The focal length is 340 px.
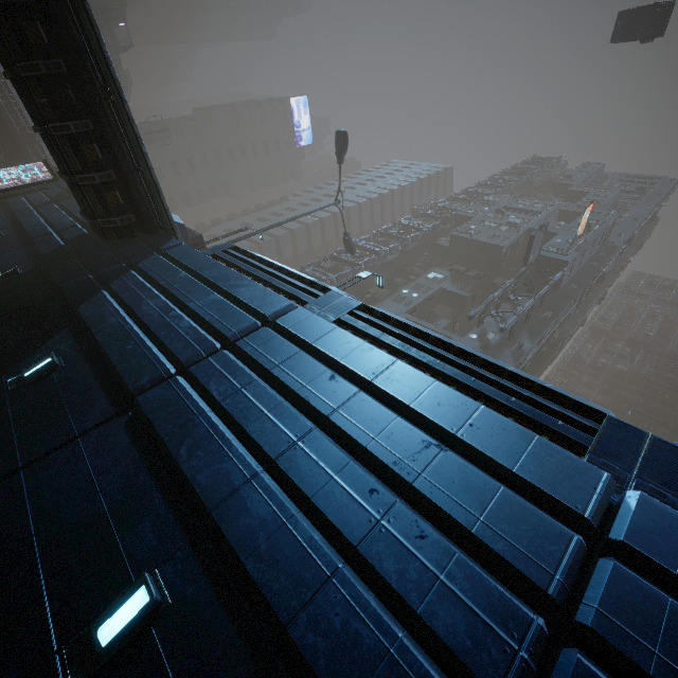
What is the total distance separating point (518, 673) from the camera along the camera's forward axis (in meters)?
2.71

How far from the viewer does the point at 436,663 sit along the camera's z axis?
295 centimetres

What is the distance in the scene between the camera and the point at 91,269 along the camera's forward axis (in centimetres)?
1018

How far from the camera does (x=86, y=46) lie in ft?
29.8

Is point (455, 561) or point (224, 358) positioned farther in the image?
point (224, 358)

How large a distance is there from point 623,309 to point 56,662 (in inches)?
3416

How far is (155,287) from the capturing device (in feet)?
30.1

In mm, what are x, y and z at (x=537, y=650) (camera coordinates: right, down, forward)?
(1662, 2610, 2836)

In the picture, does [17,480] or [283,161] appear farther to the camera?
[283,161]

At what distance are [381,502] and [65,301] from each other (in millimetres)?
9761

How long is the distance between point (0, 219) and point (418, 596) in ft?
76.2

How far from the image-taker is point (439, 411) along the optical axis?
15.8 ft

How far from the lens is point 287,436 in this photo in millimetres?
4703

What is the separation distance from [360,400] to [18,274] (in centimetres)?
1230

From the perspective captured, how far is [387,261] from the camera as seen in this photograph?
122 feet

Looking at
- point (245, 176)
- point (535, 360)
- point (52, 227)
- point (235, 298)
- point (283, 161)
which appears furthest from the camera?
point (283, 161)

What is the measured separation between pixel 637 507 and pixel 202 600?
15.2 feet

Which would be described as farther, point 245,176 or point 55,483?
point 245,176

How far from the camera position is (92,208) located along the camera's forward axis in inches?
437

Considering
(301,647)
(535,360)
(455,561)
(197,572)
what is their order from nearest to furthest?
(301,647) → (455,561) → (197,572) → (535,360)

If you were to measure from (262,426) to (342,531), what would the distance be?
6.11ft

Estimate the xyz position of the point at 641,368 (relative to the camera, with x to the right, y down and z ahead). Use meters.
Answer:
(50.35, 4.85, 56.44)

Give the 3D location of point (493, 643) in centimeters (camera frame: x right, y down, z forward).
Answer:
(130, 257, 286)
